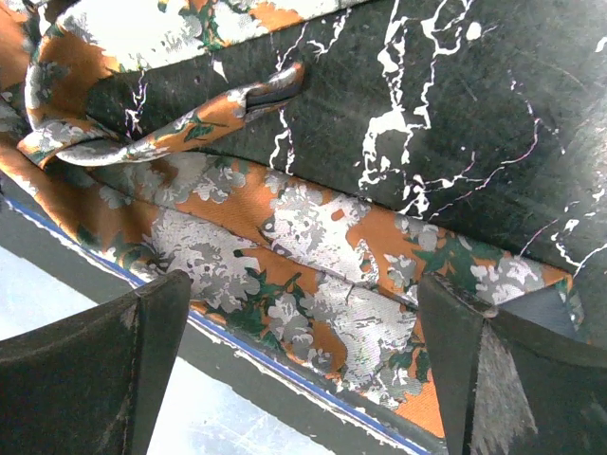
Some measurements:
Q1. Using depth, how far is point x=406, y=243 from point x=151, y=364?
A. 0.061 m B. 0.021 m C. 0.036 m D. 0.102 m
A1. D. 0.102 m

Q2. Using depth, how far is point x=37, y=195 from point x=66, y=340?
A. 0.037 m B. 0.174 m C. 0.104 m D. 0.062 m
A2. C. 0.104 m

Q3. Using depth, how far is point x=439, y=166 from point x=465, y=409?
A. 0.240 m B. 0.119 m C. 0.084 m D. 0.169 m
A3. C. 0.084 m

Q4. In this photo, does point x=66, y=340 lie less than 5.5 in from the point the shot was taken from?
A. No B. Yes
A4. B. Yes

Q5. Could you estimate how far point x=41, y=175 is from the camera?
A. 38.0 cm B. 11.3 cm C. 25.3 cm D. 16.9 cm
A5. D. 16.9 cm

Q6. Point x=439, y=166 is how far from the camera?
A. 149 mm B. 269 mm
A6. A. 149 mm

